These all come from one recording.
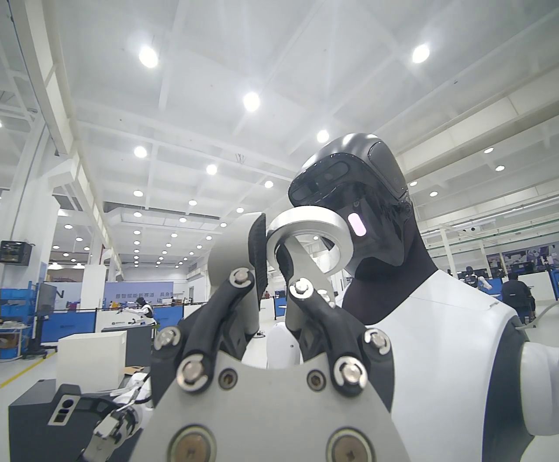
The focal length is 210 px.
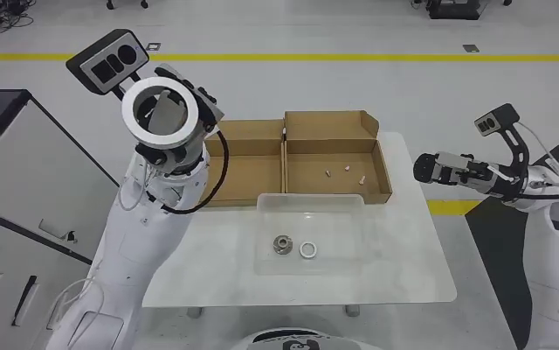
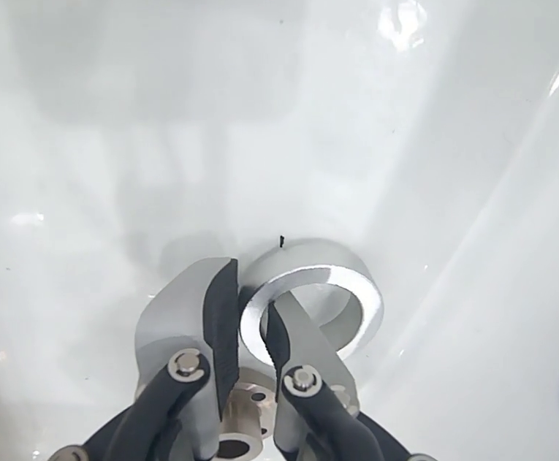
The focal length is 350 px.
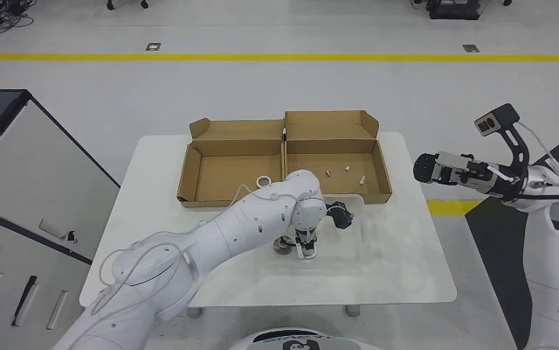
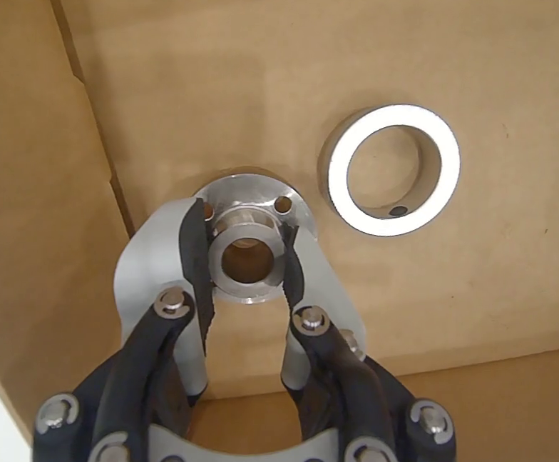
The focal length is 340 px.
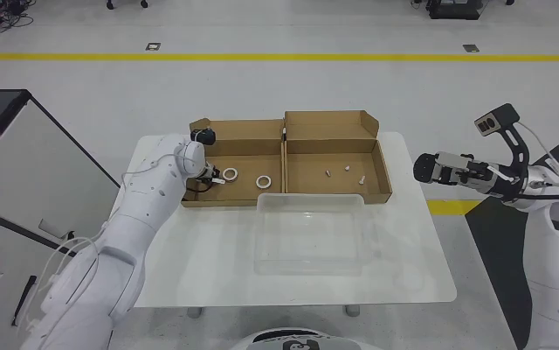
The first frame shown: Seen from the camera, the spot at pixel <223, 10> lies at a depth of 2.43 m.
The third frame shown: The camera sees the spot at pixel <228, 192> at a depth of 0.11 m.
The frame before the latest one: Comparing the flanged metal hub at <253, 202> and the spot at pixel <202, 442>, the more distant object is the spot at pixel <202, 442>.
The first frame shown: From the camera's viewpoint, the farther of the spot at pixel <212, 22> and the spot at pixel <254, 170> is the spot at pixel <254, 170>.
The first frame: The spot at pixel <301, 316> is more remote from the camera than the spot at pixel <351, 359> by 0.02 m.
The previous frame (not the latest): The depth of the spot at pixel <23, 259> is 0.10 m.
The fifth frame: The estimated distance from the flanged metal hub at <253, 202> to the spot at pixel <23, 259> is 0.08 m.
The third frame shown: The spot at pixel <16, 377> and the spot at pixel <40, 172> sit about 0.10 m from each other.
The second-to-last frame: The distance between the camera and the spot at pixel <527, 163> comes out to 0.15 m.
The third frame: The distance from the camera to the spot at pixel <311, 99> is 0.10 m.
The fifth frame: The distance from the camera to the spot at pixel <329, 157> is 0.13 m.
